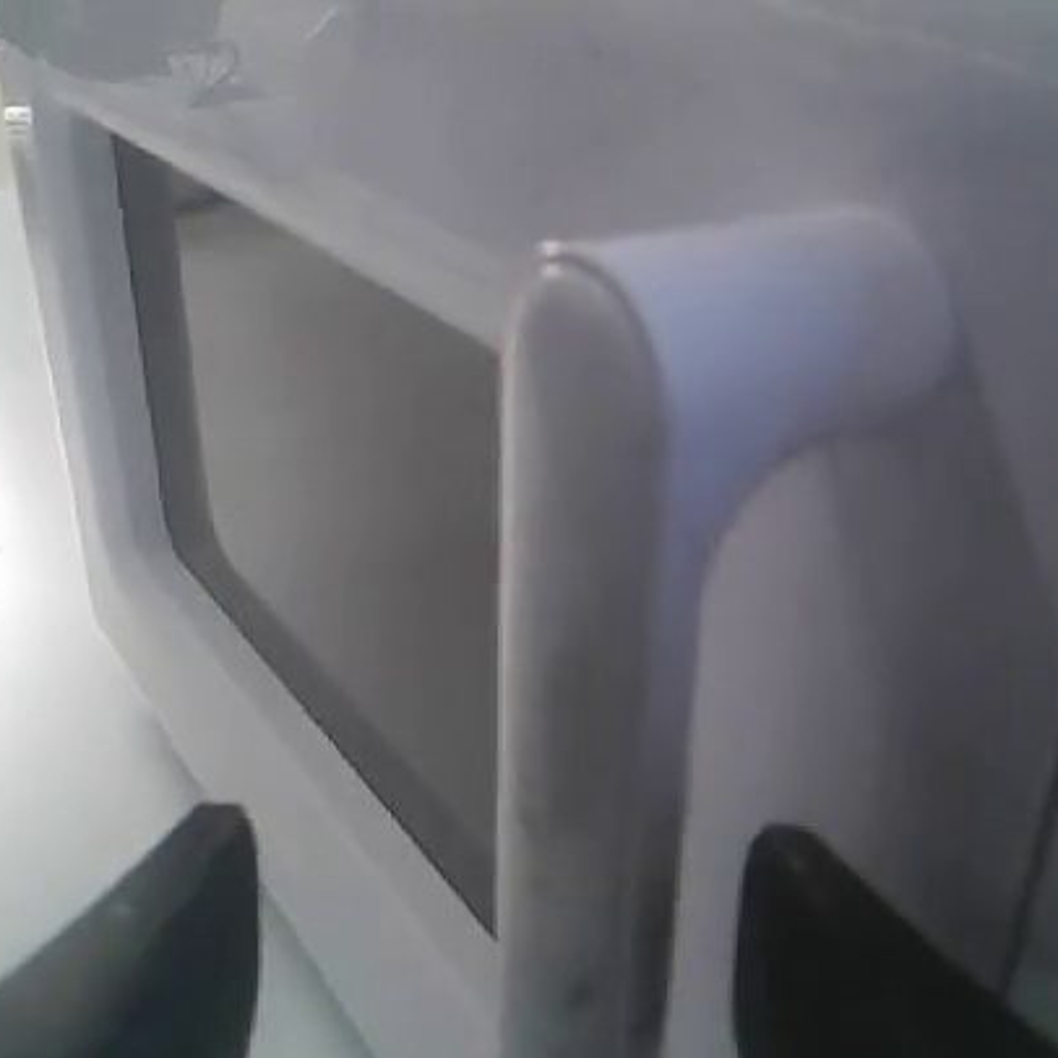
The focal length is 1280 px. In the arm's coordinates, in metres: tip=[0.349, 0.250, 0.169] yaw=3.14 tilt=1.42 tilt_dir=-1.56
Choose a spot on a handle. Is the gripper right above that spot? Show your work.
Handle: at (585, 785)
Going straight down, the gripper lands at: (495, 914)
Offset right in the image: about 0.008 m
Offset up in the image: about -0.002 m
Image right, in the arm's axes = (cos(yaw), sin(yaw)) = (cos(3.14), sin(3.14)) = (-1.000, 0.002)
Image up, in the arm's axes = (-sin(yaw), cos(yaw)) = (-0.002, -1.000)
Move = offset right * image right + offset up * image up = 0.008 * (-1.000, 0.002) + (-0.002) * (-0.002, -1.000) = (-0.008, 0.002) m
Goal = tip + move = (0.349, 0.250) + (-0.008, 0.002) = (0.341, 0.252) m
Distance to move = sqrt((-0.008)^2 + 0.002^2) = 0.008 m
Lined up (within 0.02 m)? 0.008 < 0.02, so yes
